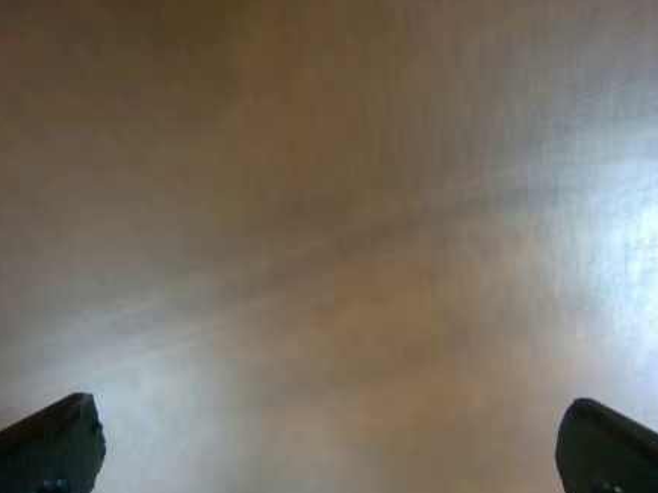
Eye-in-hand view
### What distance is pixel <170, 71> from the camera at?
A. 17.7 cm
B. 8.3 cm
A. 17.7 cm

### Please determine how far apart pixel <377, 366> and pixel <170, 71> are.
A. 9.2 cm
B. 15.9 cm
B. 15.9 cm

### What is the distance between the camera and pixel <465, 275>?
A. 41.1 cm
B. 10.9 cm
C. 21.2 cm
C. 21.2 cm

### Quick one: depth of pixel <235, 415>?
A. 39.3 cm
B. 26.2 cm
B. 26.2 cm

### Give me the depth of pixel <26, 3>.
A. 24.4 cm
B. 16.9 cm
B. 16.9 cm

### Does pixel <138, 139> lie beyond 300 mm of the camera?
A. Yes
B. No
B. No

